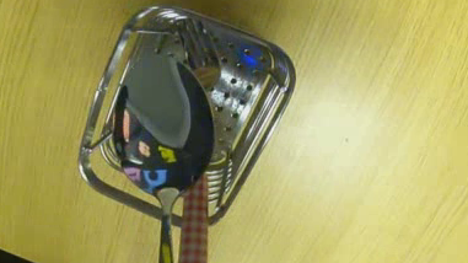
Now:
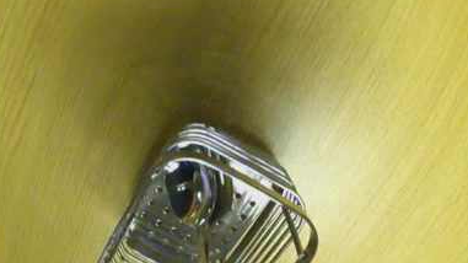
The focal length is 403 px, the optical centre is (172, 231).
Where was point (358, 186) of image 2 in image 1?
[352, 75]
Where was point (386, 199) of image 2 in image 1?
[383, 87]
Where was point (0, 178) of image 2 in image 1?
[15, 109]
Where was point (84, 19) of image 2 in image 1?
out of view
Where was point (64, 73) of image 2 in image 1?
[65, 4]
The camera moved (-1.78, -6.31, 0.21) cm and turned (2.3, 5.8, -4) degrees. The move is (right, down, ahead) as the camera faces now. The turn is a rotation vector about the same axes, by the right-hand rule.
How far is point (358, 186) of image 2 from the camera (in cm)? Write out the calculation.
In image 1: (352, 75)
Lens distortion: too large to triangulate
Depth by eye: about 22.7 cm
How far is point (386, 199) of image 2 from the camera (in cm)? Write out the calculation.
In image 1: (383, 87)
Lens distortion: too large to triangulate
Depth by eye: about 22.8 cm
